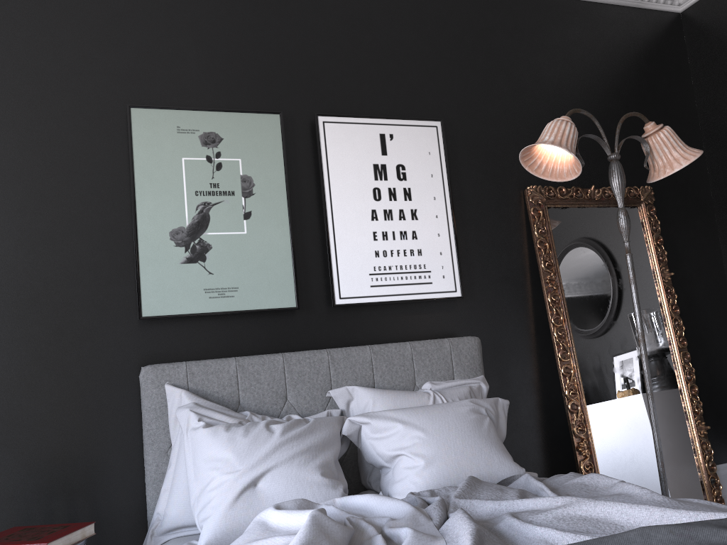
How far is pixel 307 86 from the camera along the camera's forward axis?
3.53 m

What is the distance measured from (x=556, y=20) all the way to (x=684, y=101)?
1.13 meters

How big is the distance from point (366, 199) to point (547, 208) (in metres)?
1.20

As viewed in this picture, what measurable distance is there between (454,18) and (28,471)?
3.43m

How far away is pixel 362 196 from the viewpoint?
11.4 ft

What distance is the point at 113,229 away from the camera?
3071 mm

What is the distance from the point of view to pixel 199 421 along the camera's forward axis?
8.69 feet

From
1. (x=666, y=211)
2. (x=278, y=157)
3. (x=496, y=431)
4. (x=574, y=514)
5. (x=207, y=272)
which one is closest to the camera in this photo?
(x=574, y=514)

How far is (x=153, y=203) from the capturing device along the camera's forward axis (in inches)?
122

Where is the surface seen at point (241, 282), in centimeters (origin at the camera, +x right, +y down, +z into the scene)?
(-62, -2, 319)

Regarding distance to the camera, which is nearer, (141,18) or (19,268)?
(19,268)

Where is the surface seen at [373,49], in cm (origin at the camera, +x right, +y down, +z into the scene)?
(6, -139, 371)

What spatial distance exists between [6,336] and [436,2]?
306 cm

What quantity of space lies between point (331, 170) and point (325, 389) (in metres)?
1.19

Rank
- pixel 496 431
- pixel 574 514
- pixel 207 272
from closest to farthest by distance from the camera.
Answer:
pixel 574 514
pixel 496 431
pixel 207 272

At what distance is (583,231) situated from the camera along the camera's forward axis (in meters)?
3.97

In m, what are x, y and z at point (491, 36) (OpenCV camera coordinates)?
(0.82, -1.59, 4.02)

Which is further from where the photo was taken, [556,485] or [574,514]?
[556,485]

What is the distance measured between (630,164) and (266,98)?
2.48m

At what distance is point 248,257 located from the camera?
3223 mm

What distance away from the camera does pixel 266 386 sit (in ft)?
9.96

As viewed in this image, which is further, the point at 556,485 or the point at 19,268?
the point at 19,268

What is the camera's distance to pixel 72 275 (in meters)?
2.98
